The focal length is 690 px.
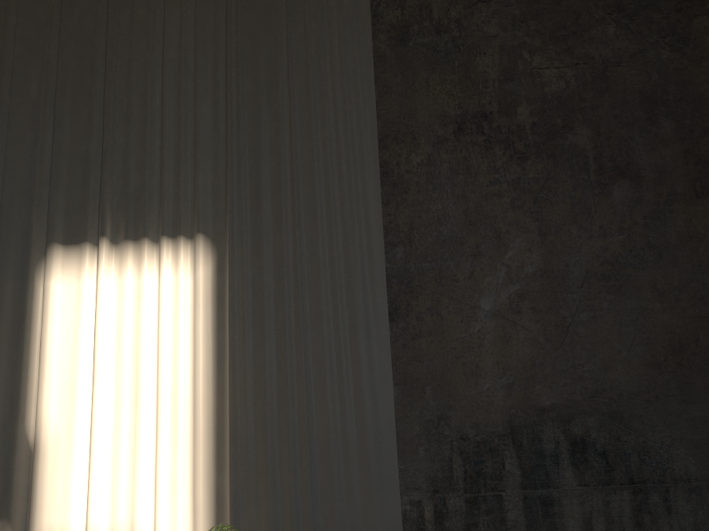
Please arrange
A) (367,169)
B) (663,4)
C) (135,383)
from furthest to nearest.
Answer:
(663,4) > (367,169) > (135,383)

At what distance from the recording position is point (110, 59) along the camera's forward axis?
8.20 m

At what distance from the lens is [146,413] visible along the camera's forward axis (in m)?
6.73

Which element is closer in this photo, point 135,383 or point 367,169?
point 135,383

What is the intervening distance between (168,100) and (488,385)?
15.4ft

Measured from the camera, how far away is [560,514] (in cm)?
625

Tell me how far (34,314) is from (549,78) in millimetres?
6089

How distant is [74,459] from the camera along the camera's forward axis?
259 inches

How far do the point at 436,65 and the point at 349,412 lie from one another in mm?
4053

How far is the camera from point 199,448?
21.4 ft

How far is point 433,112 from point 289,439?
391 cm

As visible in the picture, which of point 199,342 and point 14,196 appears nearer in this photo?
point 199,342

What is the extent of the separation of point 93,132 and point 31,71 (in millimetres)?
1165

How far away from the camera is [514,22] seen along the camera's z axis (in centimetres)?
823

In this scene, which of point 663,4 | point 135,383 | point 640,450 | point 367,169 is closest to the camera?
point 640,450

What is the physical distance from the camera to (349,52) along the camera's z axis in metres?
8.07

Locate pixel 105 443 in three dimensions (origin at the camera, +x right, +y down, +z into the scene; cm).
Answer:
(-247, 176, 667)

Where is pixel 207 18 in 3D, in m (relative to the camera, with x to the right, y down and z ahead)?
(-1.68, -2.79, 8.34)

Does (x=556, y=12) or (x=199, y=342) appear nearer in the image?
(x=199, y=342)

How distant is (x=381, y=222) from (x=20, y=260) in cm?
387

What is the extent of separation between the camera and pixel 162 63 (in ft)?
27.0

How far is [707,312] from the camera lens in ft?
22.5

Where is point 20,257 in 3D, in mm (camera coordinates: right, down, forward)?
(-3576, -77, 7452)
